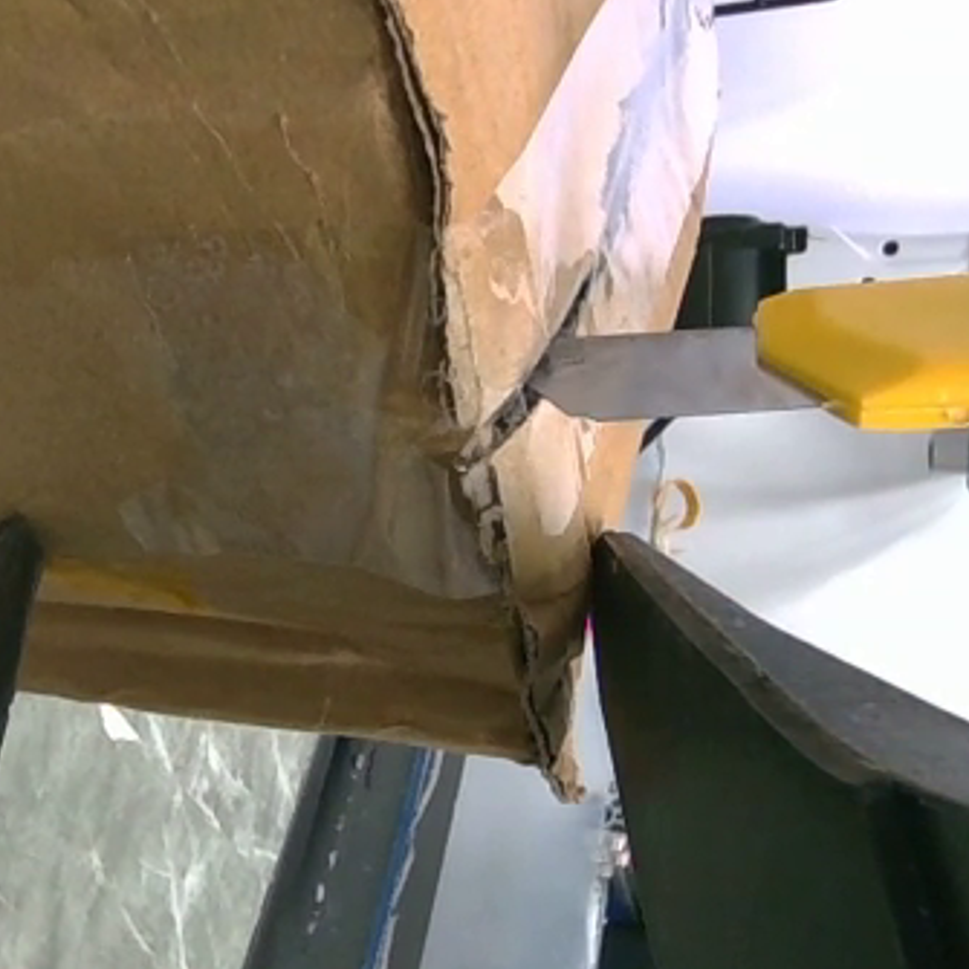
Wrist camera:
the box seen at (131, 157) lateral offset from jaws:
14 millimetres to the left
